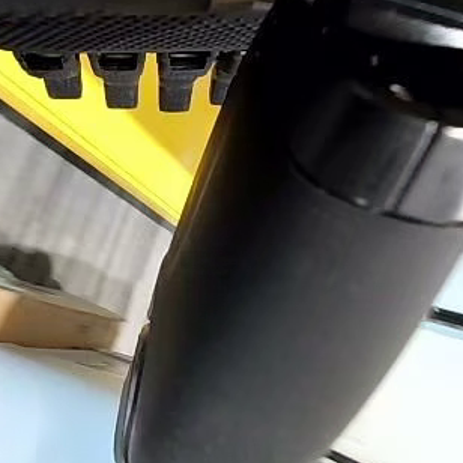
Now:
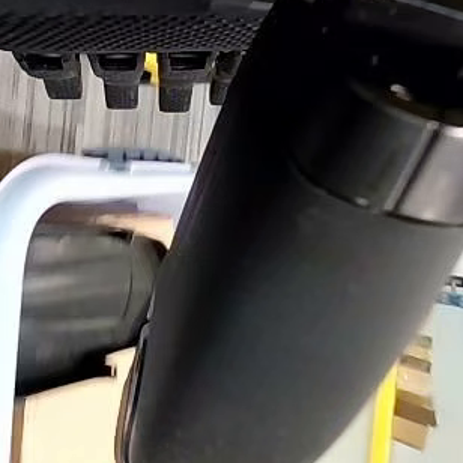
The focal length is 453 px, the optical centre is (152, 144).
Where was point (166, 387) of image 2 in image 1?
on the gripper
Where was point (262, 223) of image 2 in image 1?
on the gripper
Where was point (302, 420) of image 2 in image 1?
on the gripper
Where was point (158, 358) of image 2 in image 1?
on the gripper
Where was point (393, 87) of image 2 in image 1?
on the gripper
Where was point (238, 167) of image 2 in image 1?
on the gripper
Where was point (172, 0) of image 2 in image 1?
on the gripper
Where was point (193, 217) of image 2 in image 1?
on the gripper
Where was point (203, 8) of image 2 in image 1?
on the gripper
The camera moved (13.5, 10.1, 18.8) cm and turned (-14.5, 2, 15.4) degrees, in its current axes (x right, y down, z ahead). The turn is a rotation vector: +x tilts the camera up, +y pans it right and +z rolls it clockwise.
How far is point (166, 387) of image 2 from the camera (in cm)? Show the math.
In image 1: it moves with the camera, so can't triangulate
Depth by eye ~ 8.3 cm
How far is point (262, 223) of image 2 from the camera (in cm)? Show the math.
In image 1: it moves with the camera, so can't triangulate
Depth by eye ~ 6.5 cm
